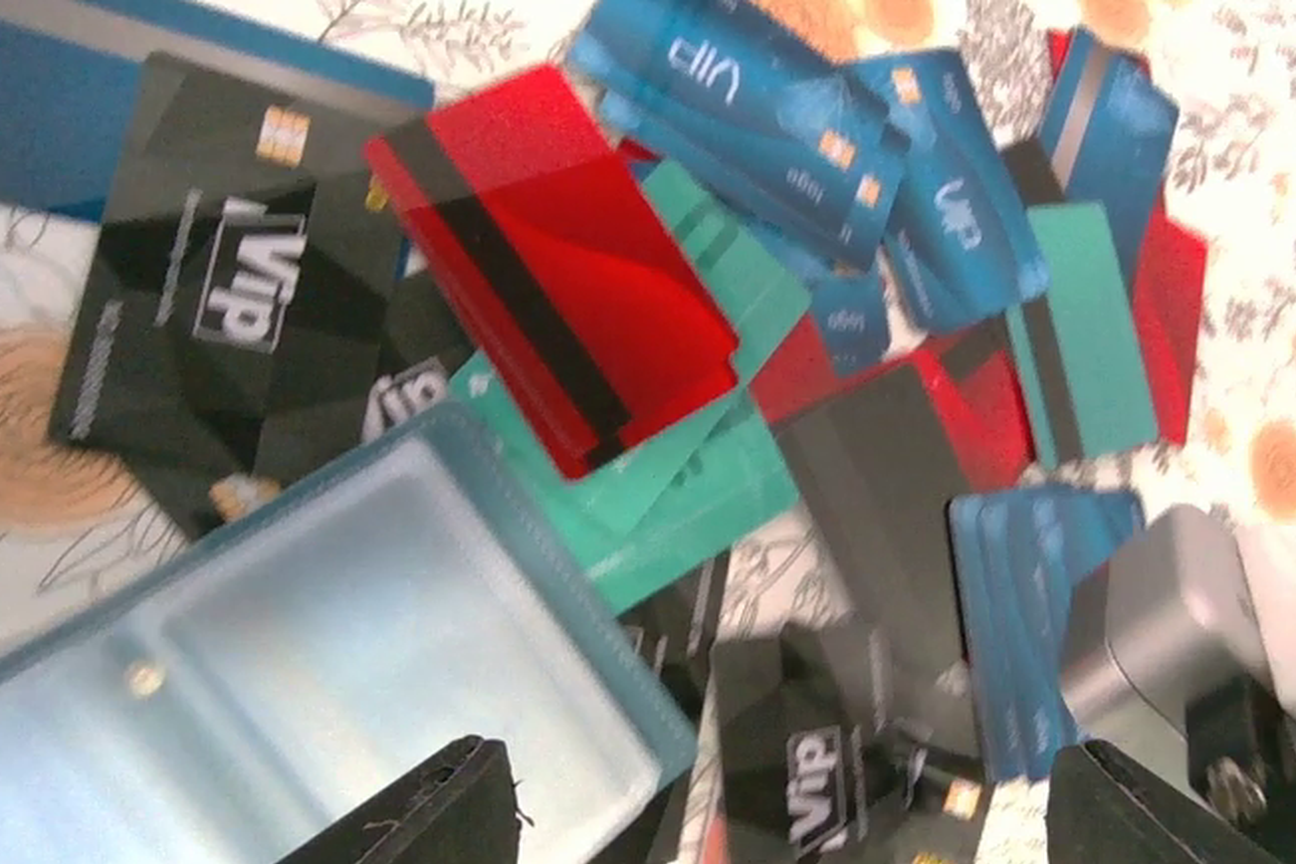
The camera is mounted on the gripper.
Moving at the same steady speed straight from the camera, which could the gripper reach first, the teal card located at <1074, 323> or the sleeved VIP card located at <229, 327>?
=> the sleeved VIP card
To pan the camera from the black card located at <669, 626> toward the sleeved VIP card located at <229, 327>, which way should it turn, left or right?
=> left
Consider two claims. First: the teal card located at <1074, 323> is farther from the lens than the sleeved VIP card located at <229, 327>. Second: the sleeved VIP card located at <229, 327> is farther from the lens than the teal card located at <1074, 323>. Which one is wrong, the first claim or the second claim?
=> the second claim
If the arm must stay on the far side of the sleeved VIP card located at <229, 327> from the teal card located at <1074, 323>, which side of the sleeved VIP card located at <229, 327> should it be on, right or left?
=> left
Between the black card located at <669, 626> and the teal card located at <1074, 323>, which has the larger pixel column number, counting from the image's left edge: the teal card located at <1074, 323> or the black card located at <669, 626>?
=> the teal card
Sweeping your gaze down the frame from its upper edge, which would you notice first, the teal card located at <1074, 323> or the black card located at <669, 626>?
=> the teal card
